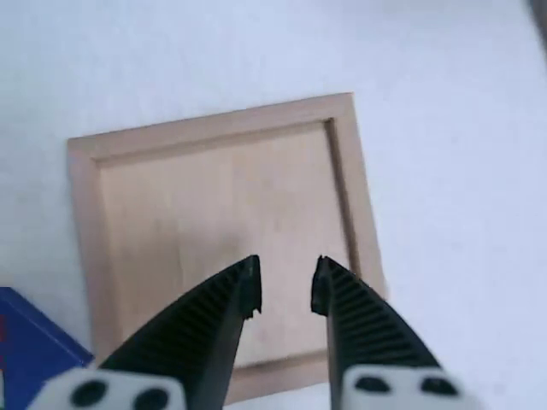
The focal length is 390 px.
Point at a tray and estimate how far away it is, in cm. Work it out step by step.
Position in the image: (214, 131)
Edges: (85, 282), (375, 233)
Span in the image = √((375 − 85)² + (282 − 233)²) = 294 px
Actual span ≈ 14.0 cm
Distance from the camera = focal length × actual span ÷ span in the image = 390 × 14.0 ÷ 294 = 18.6 cm
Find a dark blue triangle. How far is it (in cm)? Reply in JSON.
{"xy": [33, 341], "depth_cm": 17.7}
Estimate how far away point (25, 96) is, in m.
0.186
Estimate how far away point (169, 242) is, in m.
0.188
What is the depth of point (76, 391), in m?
0.074
